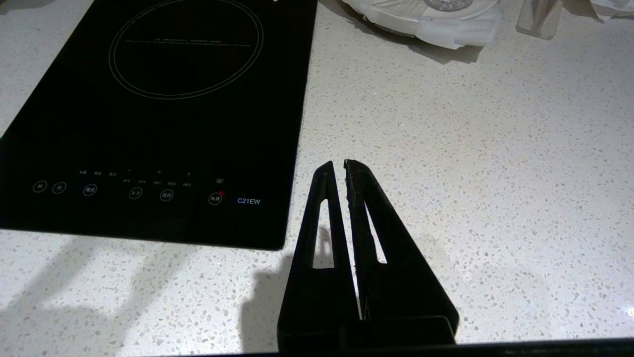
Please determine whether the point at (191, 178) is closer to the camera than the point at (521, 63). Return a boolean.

True

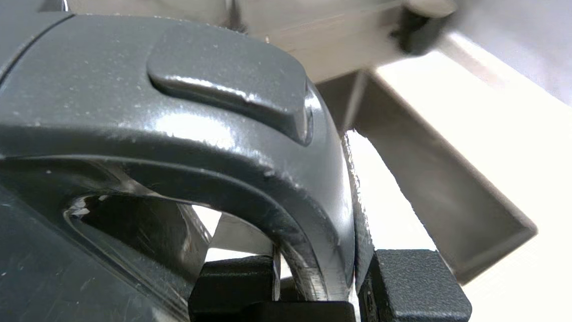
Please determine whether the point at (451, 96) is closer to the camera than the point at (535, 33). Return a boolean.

False

